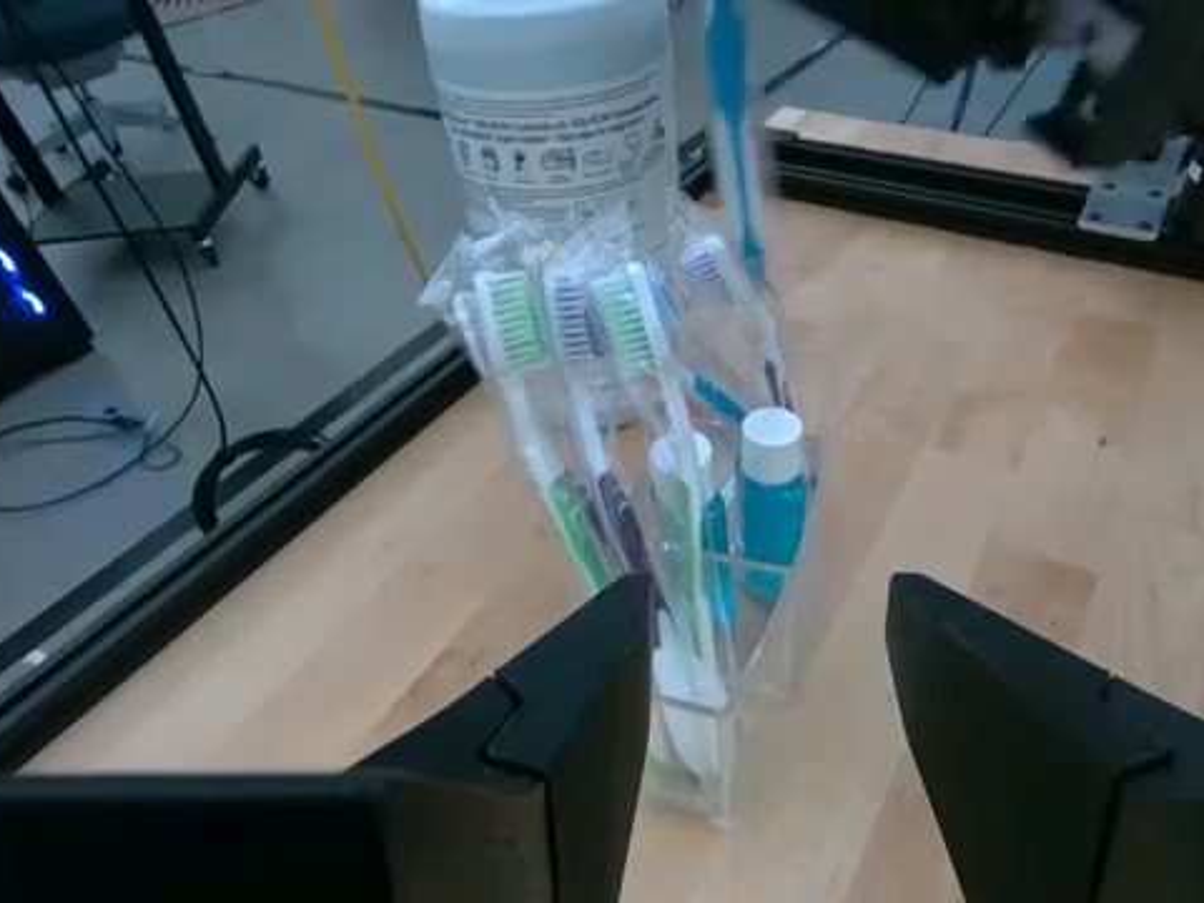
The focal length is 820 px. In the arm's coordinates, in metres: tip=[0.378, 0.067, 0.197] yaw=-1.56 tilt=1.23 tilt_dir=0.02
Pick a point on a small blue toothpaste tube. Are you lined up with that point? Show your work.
Small blue toothpaste tube: pixel (771, 427)
Going straight down, the gripper lands: below the picture
Error right in the picture ≈ 0.016 m
Error up in the picture ≈ 0.163 m
Picture right, in the arm's axes = (cos(yaw), sin(yaw)) = (cos(-1.56), sin(-1.56)) = (0.011, -1.000)
Picture up, in the arm's axes = (-sin(yaw), cos(yaw)) = (1.000, 0.011)
Move = error right × picture right + error up × picture up = 0.016 × (0.011, -1.000) + 0.163 × (1.000, 0.011) = (0.163, -0.014) m
Goal = tip + move = (0.378, 0.067) + (0.163, -0.014) = (0.541, 0.053) m
Distance to move = √(0.163² + (-0.014)²) = 0.164 m
Lined up (within 0.02 m)? 0.164 ≥ 0.02, so no
